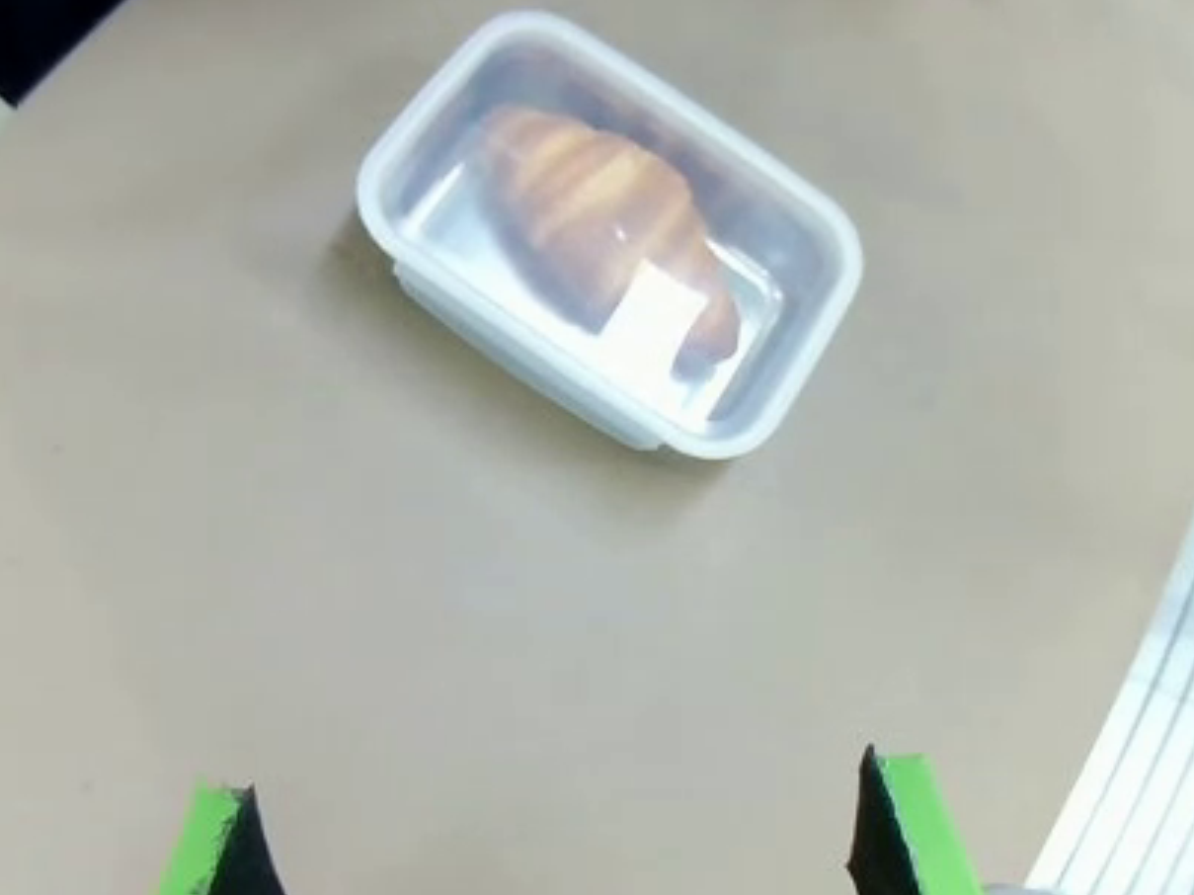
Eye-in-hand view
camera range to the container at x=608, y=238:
17.2in
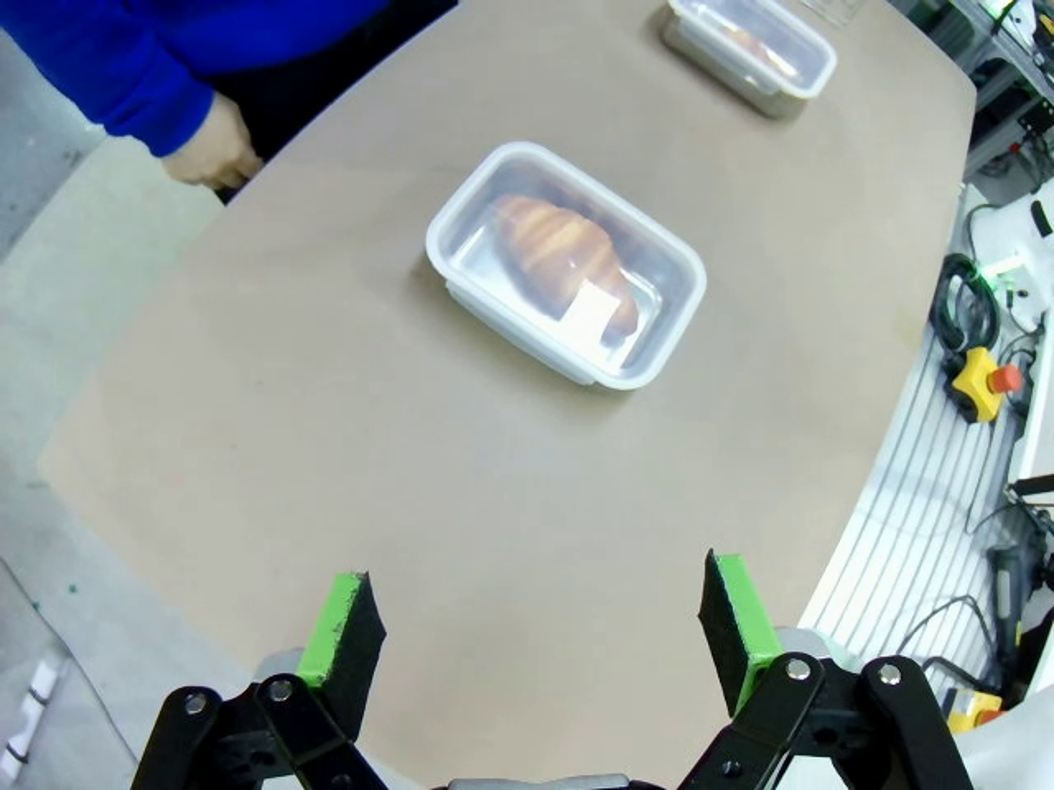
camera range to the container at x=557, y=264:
17.2in
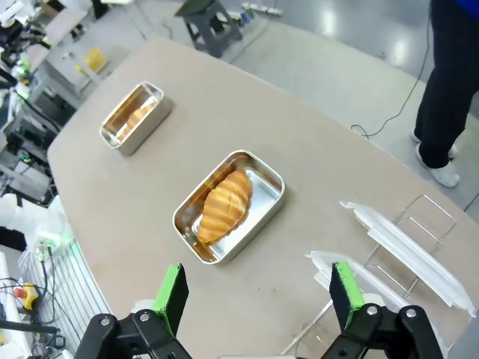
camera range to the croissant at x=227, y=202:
17.8in
